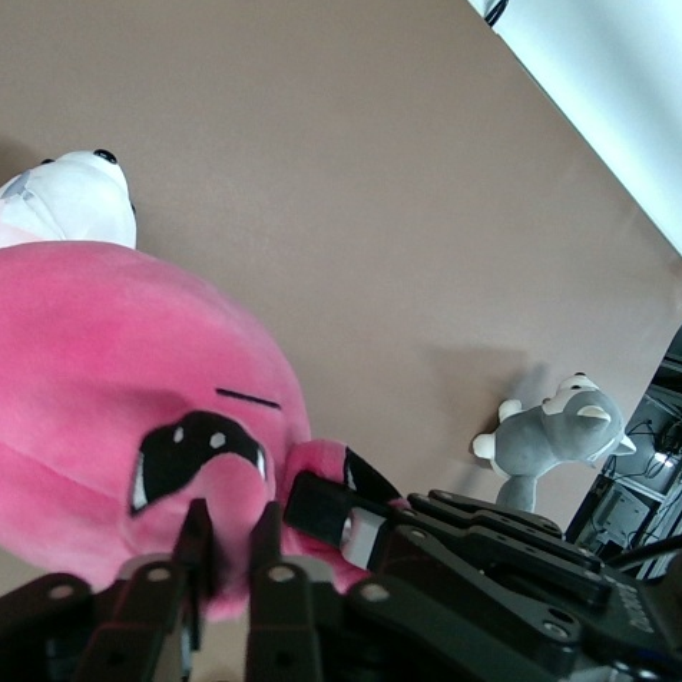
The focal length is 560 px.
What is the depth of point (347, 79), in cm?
58.6
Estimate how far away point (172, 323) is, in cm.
20.5
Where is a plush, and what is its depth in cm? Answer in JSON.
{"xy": [78, 388], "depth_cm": 19.1}
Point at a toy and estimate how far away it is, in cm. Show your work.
Location: (576, 427)
Edge pixels: (495, 469), (612, 402)
Apparent size = sqrt((612 - 495)^2 + (469 - 402)^2) = 135 px
Actual size: about 19.2 cm
Depth = focal length * actual size / apparent size = 560 * 19.2 / 135 = 79.6 cm
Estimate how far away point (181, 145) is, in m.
0.524
